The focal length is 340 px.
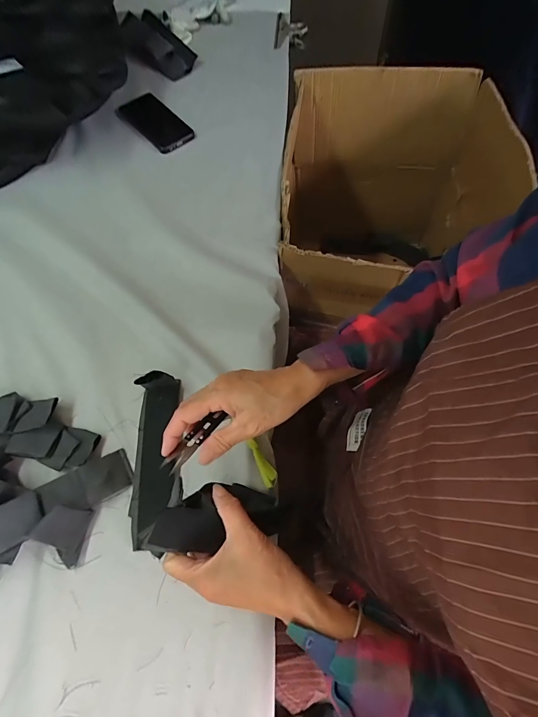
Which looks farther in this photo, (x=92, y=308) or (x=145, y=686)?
(x=92, y=308)

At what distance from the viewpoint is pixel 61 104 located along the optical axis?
559 mm

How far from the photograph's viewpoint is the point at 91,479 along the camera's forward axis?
392mm

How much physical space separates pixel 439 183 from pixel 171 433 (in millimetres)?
945

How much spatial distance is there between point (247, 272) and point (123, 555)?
1.302 feet

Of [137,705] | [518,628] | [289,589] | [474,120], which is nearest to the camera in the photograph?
[518,628]

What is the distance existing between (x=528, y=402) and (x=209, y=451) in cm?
23.6

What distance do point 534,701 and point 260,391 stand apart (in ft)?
0.77

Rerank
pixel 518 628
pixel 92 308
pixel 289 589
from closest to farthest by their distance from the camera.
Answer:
pixel 518 628
pixel 289 589
pixel 92 308

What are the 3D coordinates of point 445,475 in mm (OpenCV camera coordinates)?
(114, 75, 221)

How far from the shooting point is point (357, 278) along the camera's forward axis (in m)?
0.54

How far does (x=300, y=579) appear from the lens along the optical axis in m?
0.28

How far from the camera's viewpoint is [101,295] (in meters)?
0.50

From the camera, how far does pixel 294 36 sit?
2.327ft

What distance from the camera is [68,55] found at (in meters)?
0.56

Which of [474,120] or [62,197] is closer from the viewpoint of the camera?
[62,197]

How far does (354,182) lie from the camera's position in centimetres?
88.6

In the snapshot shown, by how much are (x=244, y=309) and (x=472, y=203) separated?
0.68 metres

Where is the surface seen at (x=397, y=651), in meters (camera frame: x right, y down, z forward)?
(0.100, 0.228, 0.267)

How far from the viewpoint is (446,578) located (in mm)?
208

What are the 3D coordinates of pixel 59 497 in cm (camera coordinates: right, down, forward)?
(-23.6, 15.7, 38.7)

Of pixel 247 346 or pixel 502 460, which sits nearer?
pixel 502 460

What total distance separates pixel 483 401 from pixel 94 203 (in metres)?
0.62
